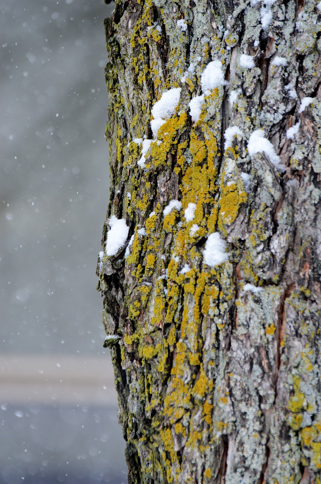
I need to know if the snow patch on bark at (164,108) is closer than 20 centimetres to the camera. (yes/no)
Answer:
No
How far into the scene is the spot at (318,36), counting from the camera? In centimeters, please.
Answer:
About 29.1 centimetres
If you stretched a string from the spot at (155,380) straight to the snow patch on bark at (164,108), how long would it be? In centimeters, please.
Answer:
About 21.9 centimetres
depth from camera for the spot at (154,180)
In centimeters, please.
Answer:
About 33.4 centimetres
